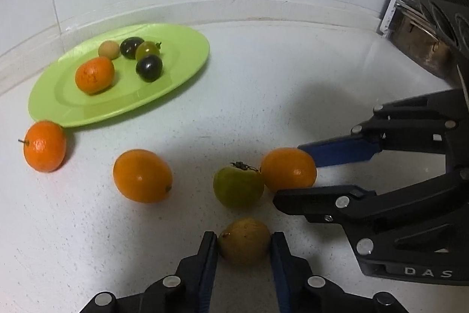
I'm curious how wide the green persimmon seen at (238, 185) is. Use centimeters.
2.9 centimeters
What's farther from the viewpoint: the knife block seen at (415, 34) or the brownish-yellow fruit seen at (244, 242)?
The knife block
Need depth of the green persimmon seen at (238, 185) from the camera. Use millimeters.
125 millimeters
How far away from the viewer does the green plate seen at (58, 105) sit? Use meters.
0.163 meters
